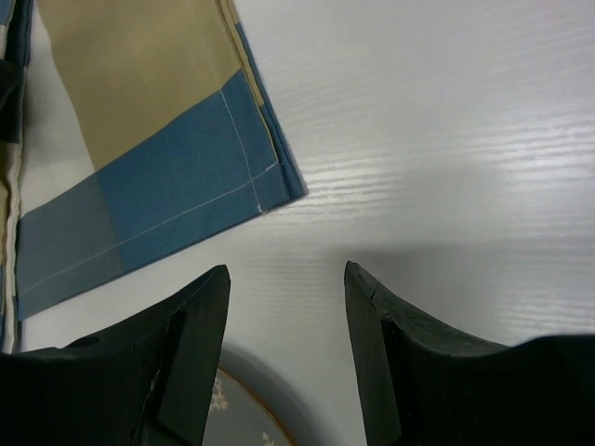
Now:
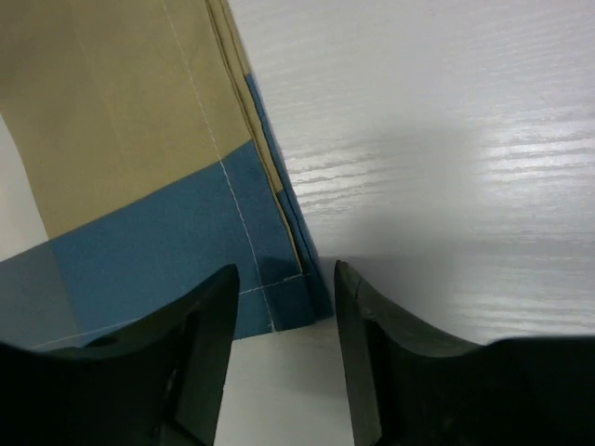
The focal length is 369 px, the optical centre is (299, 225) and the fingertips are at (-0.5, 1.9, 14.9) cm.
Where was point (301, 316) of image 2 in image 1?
[279, 196]
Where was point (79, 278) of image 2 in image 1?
[118, 198]
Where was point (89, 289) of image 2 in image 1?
[125, 206]
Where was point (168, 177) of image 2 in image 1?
[183, 107]
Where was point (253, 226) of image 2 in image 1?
[244, 135]
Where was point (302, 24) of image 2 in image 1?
out of view
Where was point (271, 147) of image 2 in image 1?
[255, 73]
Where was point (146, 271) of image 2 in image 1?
[168, 184]
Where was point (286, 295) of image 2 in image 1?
[268, 182]
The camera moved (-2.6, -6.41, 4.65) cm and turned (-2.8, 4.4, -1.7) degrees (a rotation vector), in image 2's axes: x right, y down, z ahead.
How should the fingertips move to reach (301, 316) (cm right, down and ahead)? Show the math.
In image 1: (279, 196)
Lens distortion: small
With the camera's turn undone = (279, 196) rotated by (2.8, -4.4, 1.7) degrees = (251, 176)
Disparity in y = 176 - 316 = -140 px
Pixels from centre = 176 - 225 = -49 px
Depth = (focal length * move down - pixels from centre * move ahead) / disparity = (369 * (-6.41) - (-49) * 4.65) / (-140) = (-2365.29 - (-227.85)) / (-140) = -2137.44 / (-140) = 15.3 cm
Right of the camera = (x - centre x) * depth / focal length = (301 - 299) * 15.3 / 369 = 0.1 cm
Down from the camera = (y - centre y) * depth / focal length = (316 - 225) * 15.3 / 369 = 3.8 cm
Offset = (right, down, depth) - fingertips = (0.1, 3.8, 15.3) - (-0.5, 1.9, 14.9) = (0.6, 1.9, 0.4) cm
If I closed now, would that point be between the fingertips? maybe
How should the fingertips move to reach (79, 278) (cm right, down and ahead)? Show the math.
In image 1: (118, 198)
Lens distortion: small
With the camera's turn undone = (118, 198) rotated by (2.8, -4.4, 1.7) degrees = (82, 172)
Disparity in y = 172 - 278 = -106 px
Pixels from centre = 172 - 225 = -53 px
Depth = (focal length * move down - pixels from centre * move ahead) / disparity = (369 * (-6.41) - (-53) * 4.65) / (-106) = (-2365.29 - (-246.45)) / (-106) = -2118.84 / (-106) = 20.0 cm
Right of the camera ≈ -12.1 cm
Down from the camera ≈ 2.9 cm
Offset = (right, down, depth) - fingertips = (-12.1, 2.9, 20.0) - (-0.5, 1.9, 14.9) = (-11.6, 1.0, 5.1) cm
If I closed now, would that point be between the fingertips? no
